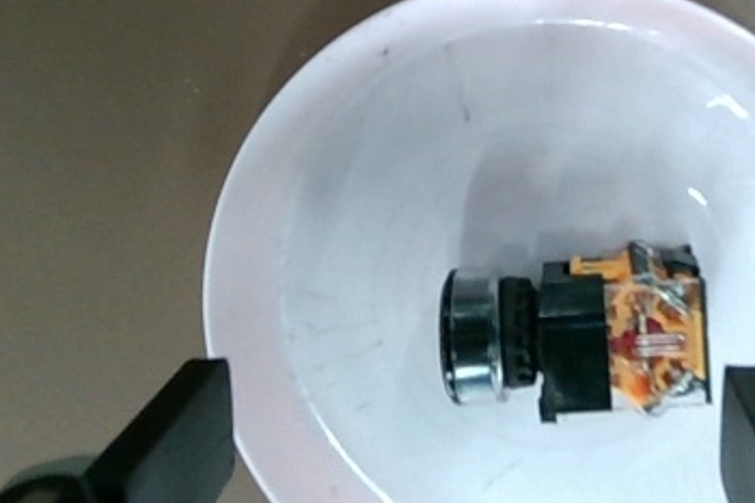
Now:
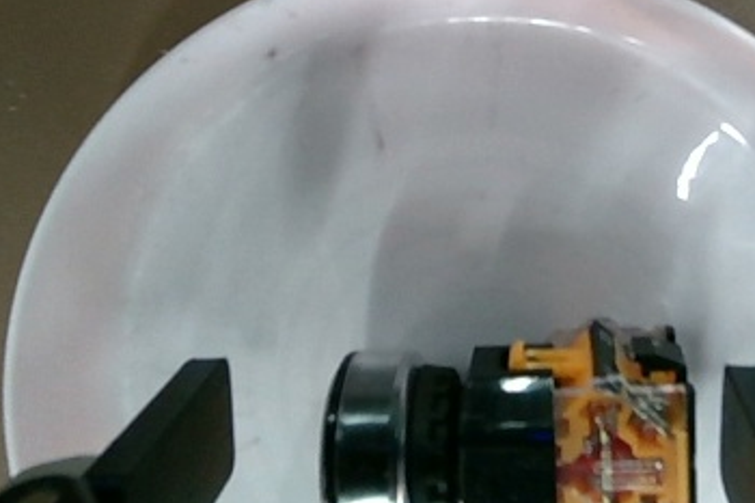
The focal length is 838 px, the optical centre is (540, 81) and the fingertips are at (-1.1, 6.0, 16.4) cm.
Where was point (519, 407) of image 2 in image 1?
[579, 300]
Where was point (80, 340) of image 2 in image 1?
[251, 271]
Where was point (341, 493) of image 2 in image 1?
[457, 363]
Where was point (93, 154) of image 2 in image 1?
[261, 133]
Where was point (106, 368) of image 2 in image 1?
[269, 292]
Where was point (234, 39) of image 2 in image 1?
[357, 44]
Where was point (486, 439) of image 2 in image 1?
[556, 323]
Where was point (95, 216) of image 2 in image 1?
[261, 180]
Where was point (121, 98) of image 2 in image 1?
[280, 90]
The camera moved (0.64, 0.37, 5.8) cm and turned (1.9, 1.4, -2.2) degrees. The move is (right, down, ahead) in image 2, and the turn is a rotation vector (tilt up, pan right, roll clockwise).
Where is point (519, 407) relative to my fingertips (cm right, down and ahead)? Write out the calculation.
In image 1: (579, 300)
Lens distortion: small
Corrected for the turn = (579, 300) rotated by (-1.9, -1.4, 2.2) degrees = (550, 331)
Shift in y = 331 − 407 = -76 px
Pixels from centre = 331 − 81 = 250 px
Depth = (focal length × move down − pixels from centre × move ahead) ÷ shift = (838 × 0.37 − 250 × 5.8) ÷ (-76) = (310.06 − 1450) ÷ (-76) = -1139.94 ÷ (-76) = 15.0 cm
Right of the camera = (x − centre x) × depth ÷ focal length = (519 − 540) × 15.0 ÷ 838 = -0.4 cm
Down from the camera = (y − centre y) × depth ÷ focal length = (407 − 81) × 15.0 ÷ 838 = 5.8 cm
Offset = (right, down, depth) − fingertips = (-0.4, 5.8, 15.0) − (-1.1, 6.0, 16.4) = (0.7, -0.2, -1.4) cm
Between the fingers? yes
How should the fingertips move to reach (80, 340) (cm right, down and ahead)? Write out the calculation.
In image 1: (251, 271)
Lens distortion: small
Corrected for the turn = (251, 271) rotated by (-1.9, -1.4, 2.2) degrees = (218, 290)
Shift in x = 218 − 80 = 138 px
Pixels from centre = 218 − 540 = -322 px
Depth = (focal length × move right − pixels from centre × move ahead) ÷ shift = (838 × 0.64 − (-322) × 5.8) ÷ 138 = (536.32 − (-1867.6)) ÷ 138 = 2403.92 ÷ 138 = 17.4 cm
Right of the camera = (x − centre x) × depth ÷ focal length = (80 − 540) × 17.4 ÷ 838 = -9.6 cm
Down from the camera = (y − centre y) × depth ÷ focal length = (340 − 81) × 17.4 ÷ 838 = 5.4 cm
Offset = (right, down, depth) − fingertips = (-9.6, 5.4, 17.4) − (-1.1, 6.0, 16.4) = (-8.5, -0.6, 1.0) cm
Between the fingers? no
